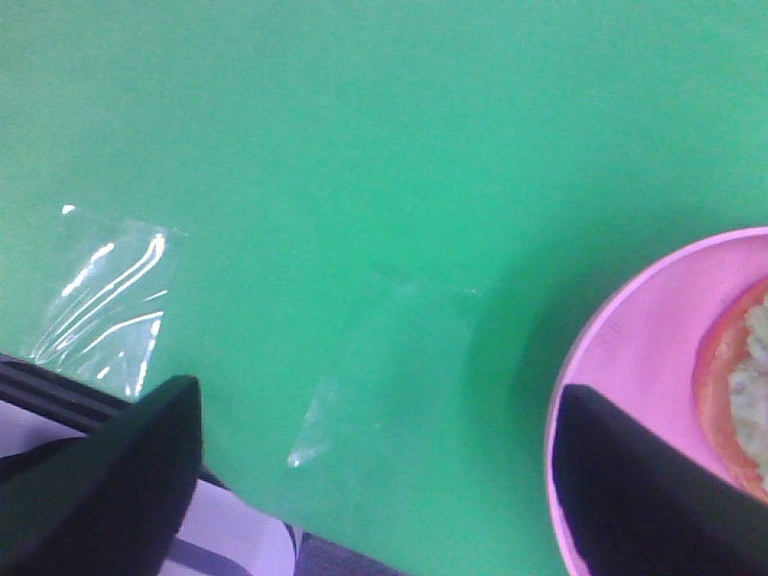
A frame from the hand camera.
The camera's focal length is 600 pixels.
The gap from the gripper tips to the pink plate at 648,349 is around 8 inches.
The picture puts the burger at 742,396 at a depth of 9 inches.
Lining my fingers up with the burger at 742,396 takes a sideways move of 5 inches to the right.
